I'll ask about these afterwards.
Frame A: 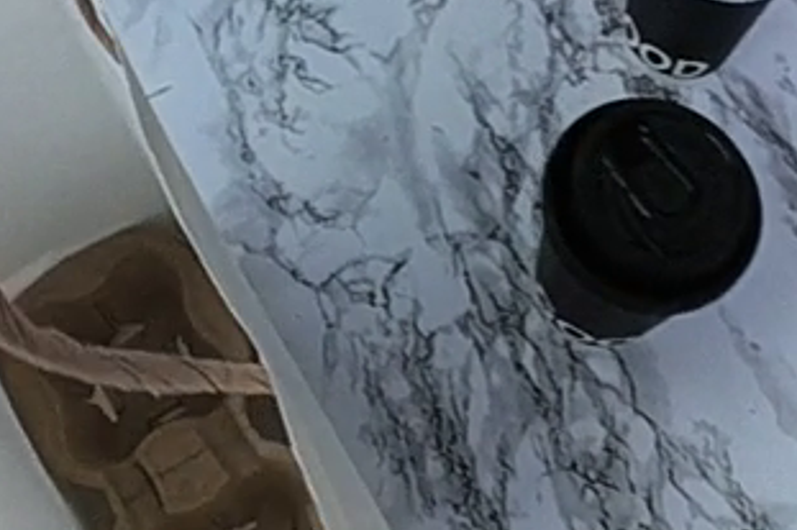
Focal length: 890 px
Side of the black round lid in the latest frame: right.
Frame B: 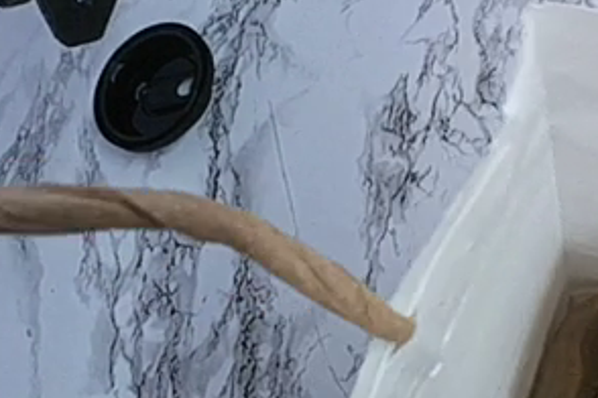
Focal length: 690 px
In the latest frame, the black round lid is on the left.
